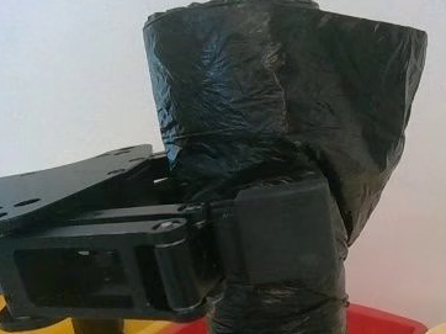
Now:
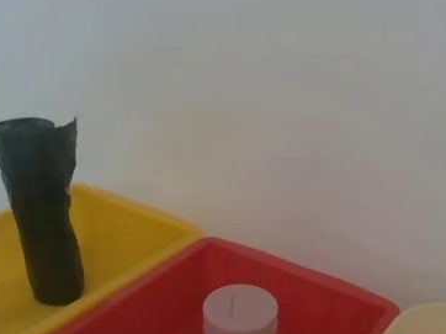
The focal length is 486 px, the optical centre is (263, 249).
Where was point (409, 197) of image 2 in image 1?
[422, 232]
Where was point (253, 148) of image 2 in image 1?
hidden
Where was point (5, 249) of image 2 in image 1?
hidden
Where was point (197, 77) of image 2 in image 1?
hidden
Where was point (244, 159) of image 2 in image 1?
hidden
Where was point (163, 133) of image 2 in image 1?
hidden
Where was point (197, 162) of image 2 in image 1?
hidden
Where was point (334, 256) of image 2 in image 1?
[356, 293]
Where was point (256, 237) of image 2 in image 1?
hidden
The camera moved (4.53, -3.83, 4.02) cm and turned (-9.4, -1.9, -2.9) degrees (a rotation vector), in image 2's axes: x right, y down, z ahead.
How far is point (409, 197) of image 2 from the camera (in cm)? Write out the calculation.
Same point in image 1: (422, 232)
Lens distortion: small
Without the rotation = (422, 232) rotated by (9.4, 1.9, 2.9) degrees = (446, 159)
Parallax in y = 159 − 197 = -38 px
Pixels from centre = 159 − 249 = -90 px
Depth = (focal length × move down − pixels from centre × move ahead) / parallax = (486 × (-3.83) − (-90) × 4.02) / (-38) = (-1861.38 − (-361.8)) / (-38) = -1499.58 / (-38) = 39.5 cm
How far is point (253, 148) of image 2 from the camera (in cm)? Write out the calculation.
Same point in image 1: hidden, so can't triangulate
Depth by eye ≈ 45.9 cm
